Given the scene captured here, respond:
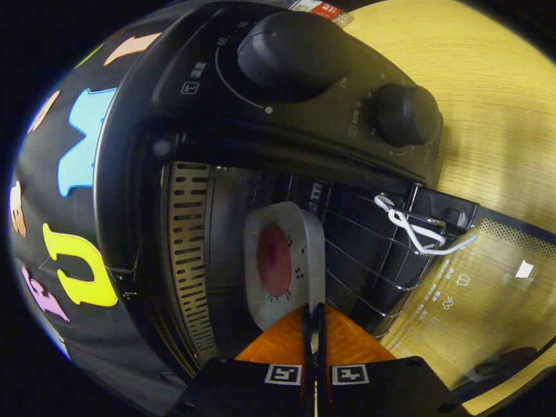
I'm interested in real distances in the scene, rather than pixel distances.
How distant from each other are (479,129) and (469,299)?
0.14 meters

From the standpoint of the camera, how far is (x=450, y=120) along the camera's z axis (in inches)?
4.31

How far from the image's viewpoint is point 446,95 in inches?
4.26

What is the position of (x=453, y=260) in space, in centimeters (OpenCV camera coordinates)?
(11.6, 4.0, 9.8)

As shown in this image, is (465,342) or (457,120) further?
(457,120)

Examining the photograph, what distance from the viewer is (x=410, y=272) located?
0.324 ft

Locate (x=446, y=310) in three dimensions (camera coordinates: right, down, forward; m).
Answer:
(0.114, 0.082, 0.091)

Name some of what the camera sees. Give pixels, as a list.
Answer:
- white plate [287, 256]
- wire rack [365, 256]
- glass door [507, 288]
- toaster oven [263, 115]

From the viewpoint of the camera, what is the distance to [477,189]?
0.297 feet

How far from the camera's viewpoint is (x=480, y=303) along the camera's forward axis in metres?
0.07

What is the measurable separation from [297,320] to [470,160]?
0.18 meters

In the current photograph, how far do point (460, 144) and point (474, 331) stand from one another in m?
0.16

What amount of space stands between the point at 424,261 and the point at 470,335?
8.2 centimetres

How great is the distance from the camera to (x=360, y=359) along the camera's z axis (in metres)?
0.06

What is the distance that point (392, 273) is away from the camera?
0.11 metres

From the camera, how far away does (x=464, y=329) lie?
7.1 centimetres

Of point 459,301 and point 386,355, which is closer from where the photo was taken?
point 386,355

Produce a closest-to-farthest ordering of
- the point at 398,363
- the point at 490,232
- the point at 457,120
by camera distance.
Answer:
the point at 398,363, the point at 490,232, the point at 457,120
